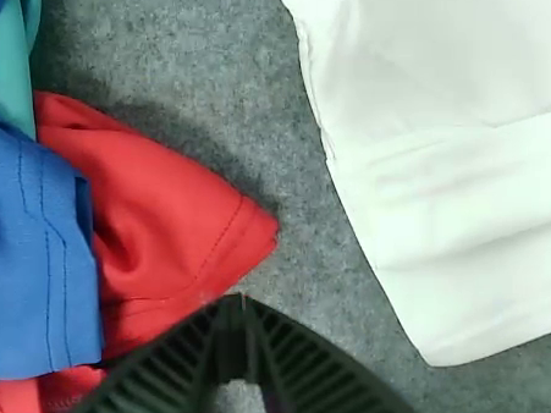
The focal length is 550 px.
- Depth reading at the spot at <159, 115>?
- 228 millimetres
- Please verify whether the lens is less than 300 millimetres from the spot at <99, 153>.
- Yep
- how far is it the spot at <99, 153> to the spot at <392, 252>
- 121 millimetres
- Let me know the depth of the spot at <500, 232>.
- 230 millimetres
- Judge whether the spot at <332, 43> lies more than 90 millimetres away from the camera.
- Yep
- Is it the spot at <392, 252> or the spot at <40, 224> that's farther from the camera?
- The spot at <392, 252>
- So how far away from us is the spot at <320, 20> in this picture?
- 223 millimetres
